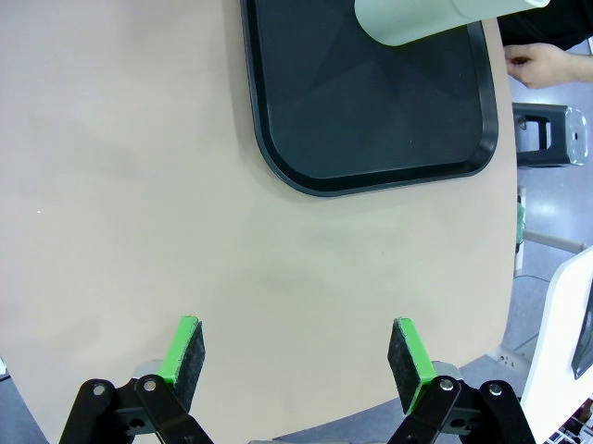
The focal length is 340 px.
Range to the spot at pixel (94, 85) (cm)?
Around 21.2 centimetres.

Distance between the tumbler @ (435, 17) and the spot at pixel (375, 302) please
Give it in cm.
Somewhere around 26.4 centimetres.

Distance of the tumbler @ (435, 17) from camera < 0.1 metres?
no

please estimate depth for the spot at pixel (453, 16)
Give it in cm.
18.0 centimetres, roughly.

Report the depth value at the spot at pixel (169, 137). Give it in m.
The depth is 0.240 metres.

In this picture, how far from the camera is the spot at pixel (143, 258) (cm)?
Approximately 25.1 centimetres.

